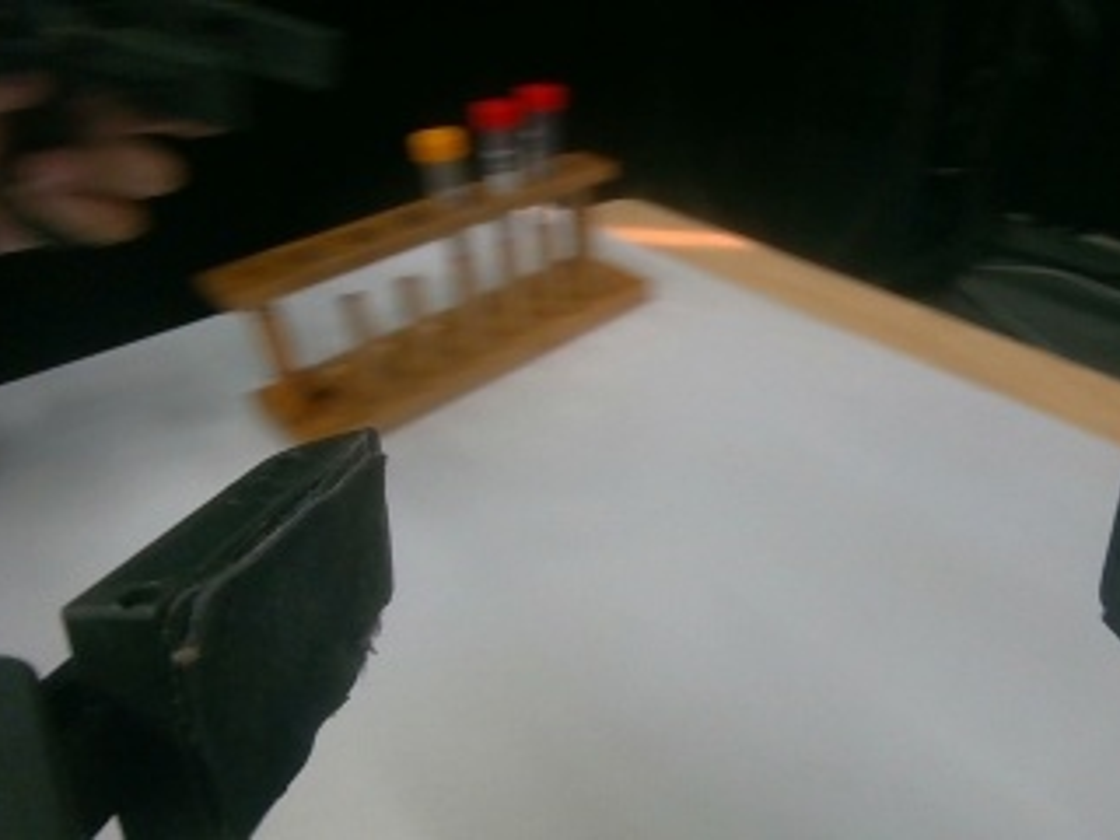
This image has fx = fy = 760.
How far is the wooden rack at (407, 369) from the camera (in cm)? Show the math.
Real size ≈ 10.5 cm
Opposite edges: (401, 206), (462, 389)
Size in the image = √((462 − 401)² + (389 − 206)²) = 193 px
Depth = focal length × real size / size in the image = 760 × 10.5 / 193 = 41.3 cm
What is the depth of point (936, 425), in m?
0.40
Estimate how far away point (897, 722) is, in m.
0.27
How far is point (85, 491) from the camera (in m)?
0.36
